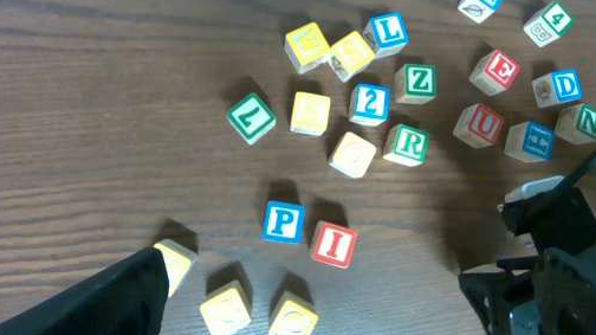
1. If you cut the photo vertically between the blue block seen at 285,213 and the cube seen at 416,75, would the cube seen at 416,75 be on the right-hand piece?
Yes.
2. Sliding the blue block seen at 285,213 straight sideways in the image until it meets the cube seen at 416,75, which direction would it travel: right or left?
Right.
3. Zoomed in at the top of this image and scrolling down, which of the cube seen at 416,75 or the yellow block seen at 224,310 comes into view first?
The cube.
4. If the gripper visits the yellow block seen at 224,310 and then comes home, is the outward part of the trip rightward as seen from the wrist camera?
No.
